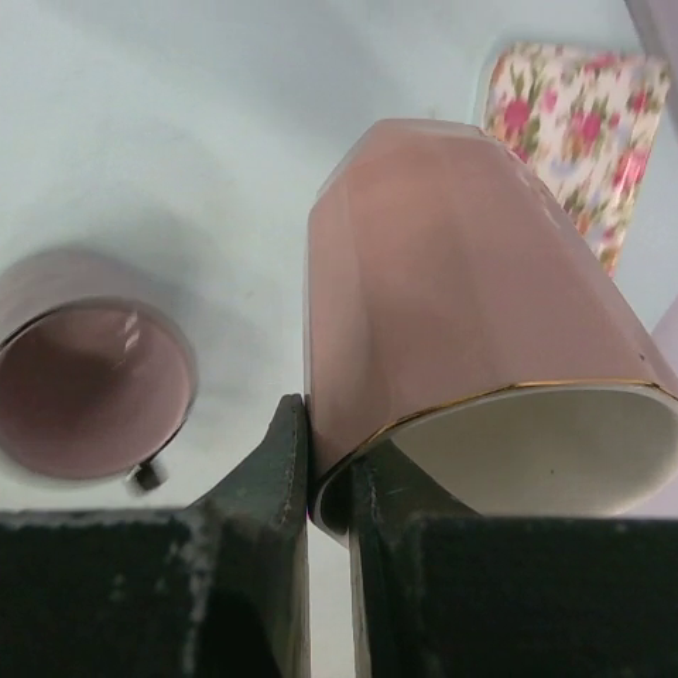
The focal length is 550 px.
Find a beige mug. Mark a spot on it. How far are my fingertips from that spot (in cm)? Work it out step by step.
Where the fingertips would meet: at (331, 405), depth: about 14.9 cm
Beige mug: at (475, 342), depth: about 10.3 cm
Ahead = object depth - fingertip depth = 10.3 - 14.9 = -4.6 cm
Right of the fingertips: about 2.7 cm
Down from the fingertips: about -1.7 cm
Distance = sqrt(ahead^2 + right^2 + down^2) = sqrt((-4.6)^2 + 2.7^2 + (-1.7)^2) = 5.6 cm
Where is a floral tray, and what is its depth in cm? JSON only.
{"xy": [578, 112], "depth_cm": 43.9}
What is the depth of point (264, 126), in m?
0.312
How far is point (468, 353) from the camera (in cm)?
10.1
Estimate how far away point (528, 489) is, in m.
0.154
